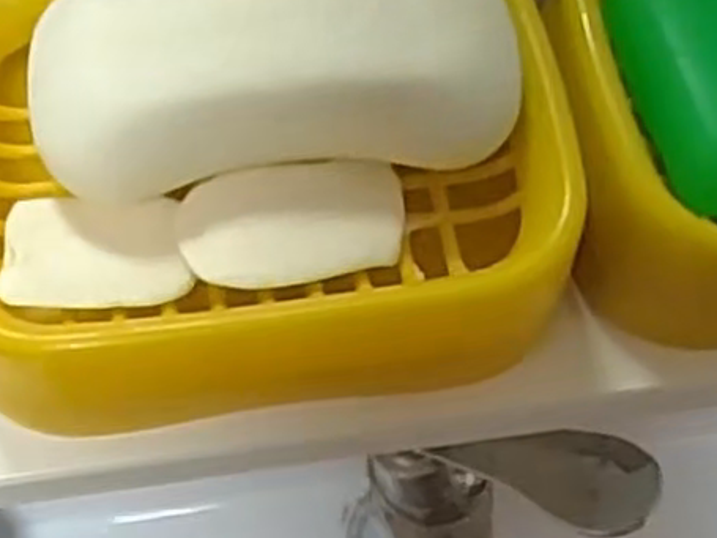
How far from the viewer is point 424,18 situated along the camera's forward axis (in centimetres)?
20.2

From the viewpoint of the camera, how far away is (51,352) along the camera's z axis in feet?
0.63

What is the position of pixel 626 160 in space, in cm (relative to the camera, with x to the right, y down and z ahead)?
(4.9, -2.0, 20.6)

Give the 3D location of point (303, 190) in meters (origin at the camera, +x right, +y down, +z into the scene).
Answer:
(-0.011, -0.015, 0.209)

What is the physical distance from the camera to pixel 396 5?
201 mm

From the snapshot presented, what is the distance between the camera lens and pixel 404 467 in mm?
374

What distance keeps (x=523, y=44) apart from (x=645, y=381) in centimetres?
7.0

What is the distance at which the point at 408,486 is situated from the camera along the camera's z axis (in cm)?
37.7

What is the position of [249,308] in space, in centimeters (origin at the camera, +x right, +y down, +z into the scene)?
(-2.0, 0.7, 19.9)

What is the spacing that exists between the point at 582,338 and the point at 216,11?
0.10 metres

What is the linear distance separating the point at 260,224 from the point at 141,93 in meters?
0.03

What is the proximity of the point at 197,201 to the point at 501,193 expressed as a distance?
0.192 ft

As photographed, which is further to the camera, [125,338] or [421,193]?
[421,193]

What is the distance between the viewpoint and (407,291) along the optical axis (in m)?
0.20

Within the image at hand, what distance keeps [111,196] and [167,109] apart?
1.9 cm

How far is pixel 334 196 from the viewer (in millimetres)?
209

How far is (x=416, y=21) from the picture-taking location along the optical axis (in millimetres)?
202

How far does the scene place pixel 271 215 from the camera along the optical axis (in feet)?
0.67

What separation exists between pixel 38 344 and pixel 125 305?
1.7cm
